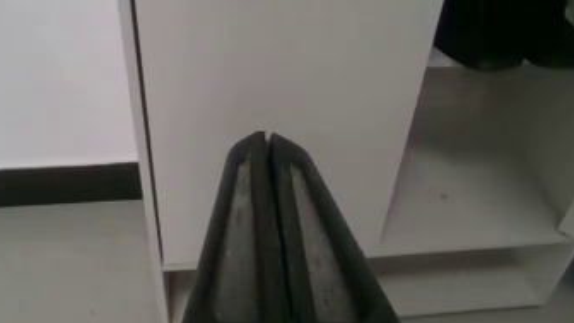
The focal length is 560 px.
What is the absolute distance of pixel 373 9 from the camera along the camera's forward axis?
416 mm

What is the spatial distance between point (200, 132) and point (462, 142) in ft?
1.39

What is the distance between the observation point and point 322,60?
1.419 ft

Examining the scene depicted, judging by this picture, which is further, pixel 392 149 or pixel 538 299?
pixel 538 299

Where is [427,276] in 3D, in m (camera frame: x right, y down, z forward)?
(0.174, 0.144, 0.722)

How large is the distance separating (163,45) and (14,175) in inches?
18.30

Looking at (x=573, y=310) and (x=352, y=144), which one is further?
(x=573, y=310)

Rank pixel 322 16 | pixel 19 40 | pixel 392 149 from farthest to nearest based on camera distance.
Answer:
pixel 19 40 > pixel 392 149 > pixel 322 16

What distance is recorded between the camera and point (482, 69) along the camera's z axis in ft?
1.71

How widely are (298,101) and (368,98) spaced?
0.06 meters

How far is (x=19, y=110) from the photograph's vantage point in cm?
68.7

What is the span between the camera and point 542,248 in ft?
2.28

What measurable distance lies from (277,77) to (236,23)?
5.8 cm

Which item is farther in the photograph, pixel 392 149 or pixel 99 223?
pixel 99 223

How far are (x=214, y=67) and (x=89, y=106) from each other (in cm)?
35.4

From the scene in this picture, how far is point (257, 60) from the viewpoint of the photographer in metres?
0.42

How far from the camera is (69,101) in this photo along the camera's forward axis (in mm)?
694

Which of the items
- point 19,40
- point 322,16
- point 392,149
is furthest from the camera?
point 19,40

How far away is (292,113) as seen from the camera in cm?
45.7

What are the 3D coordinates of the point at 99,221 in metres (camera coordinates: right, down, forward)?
(-0.265, 0.084, 0.762)

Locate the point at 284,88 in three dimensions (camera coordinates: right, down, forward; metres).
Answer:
(-0.004, -0.057, 0.440)

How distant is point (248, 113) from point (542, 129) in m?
0.41

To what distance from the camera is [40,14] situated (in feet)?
2.03
